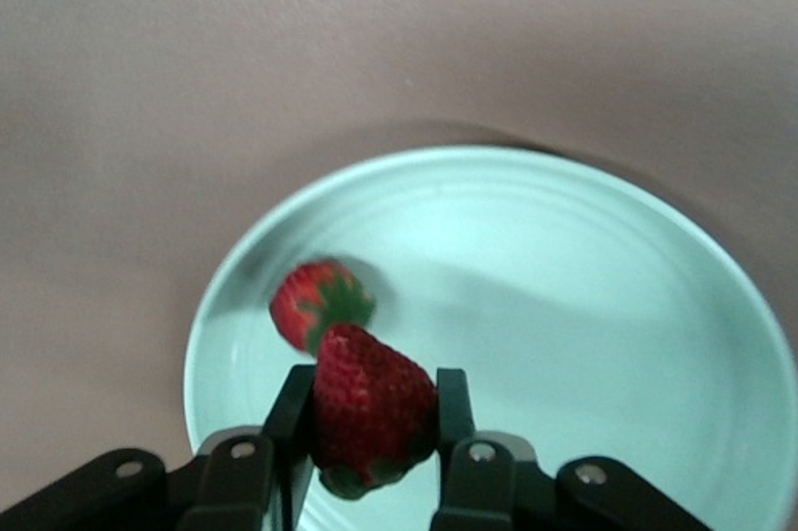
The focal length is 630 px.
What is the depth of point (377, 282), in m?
0.214
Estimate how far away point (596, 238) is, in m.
0.198
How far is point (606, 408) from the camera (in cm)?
21.7
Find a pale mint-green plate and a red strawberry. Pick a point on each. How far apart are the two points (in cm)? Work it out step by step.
Pale mint-green plate: pixel (607, 332), depth: about 20.9 cm
Red strawberry: pixel (373, 394), depth: about 14.0 cm
Gap in the image plane: about 7.4 cm
Depth gap = 20.9 - 14.0 = 6.9 cm
Distance = sqrt(gap in the image plane^2 + depth gap^2) = sqrt(7.4^2 + 6.9^2) = 10.1 cm
